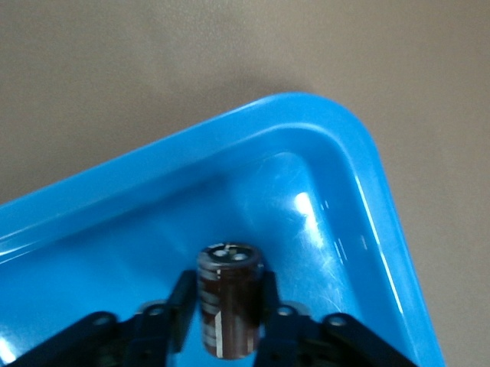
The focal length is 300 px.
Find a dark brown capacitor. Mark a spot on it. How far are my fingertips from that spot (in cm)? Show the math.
Where the fingertips would meet: pixel (228, 298), depth ~ 16.4 cm
Dark brown capacitor: pixel (230, 271), depth ~ 12.6 cm
Forward = object depth - fingertip depth = 12.6 - 16.4 = -3.8 cm
Right of the fingertips ~ 0.3 cm
Down from the fingertips ~ -2.6 cm
Straight-line distance = sqrt(forward**2 + right**2 + down**2) = sqrt((-3.8)**2 + 0.3**2 + (-2.6)**2) = 4.6 cm
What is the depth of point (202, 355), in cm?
16.1
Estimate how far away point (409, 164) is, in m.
0.15
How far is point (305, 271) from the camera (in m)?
0.15
